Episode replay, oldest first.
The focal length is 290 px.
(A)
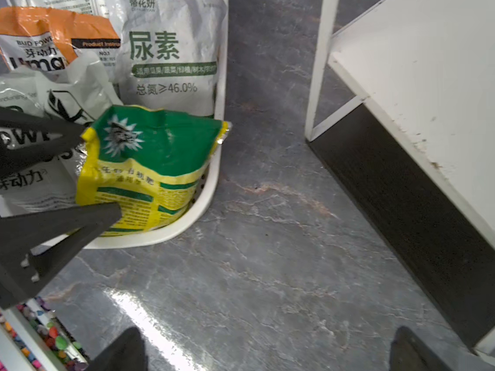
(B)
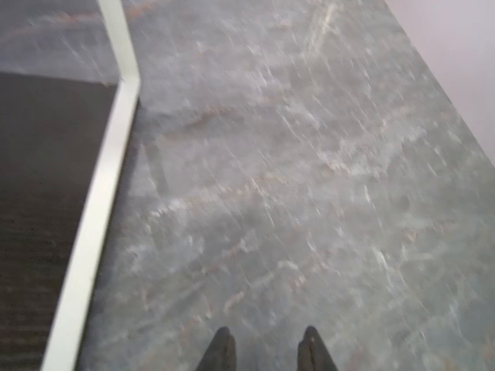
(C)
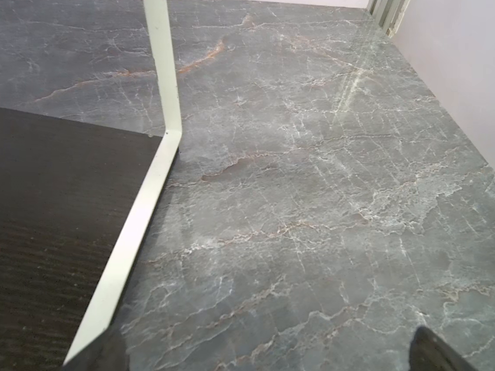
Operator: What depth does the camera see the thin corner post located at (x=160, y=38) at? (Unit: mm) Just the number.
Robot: 166
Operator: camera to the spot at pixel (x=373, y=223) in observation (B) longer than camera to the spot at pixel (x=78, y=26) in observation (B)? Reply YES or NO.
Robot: NO
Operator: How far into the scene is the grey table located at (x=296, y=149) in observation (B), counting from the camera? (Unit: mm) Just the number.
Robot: 209
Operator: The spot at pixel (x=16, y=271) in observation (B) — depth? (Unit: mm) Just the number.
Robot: 149
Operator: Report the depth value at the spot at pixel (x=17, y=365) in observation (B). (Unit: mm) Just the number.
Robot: 134
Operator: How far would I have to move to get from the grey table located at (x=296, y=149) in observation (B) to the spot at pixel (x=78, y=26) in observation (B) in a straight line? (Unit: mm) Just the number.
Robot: 193
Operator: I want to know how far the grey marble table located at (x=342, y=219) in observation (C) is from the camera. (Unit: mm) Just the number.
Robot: 199
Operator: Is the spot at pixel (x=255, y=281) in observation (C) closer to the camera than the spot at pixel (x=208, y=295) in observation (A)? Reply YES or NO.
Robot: YES
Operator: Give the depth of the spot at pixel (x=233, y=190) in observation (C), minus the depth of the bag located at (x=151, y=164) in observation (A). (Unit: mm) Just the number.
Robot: -32
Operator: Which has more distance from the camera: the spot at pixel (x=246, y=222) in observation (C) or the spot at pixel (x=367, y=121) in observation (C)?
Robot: spot at pixel (x=367, y=121) in observation (C)
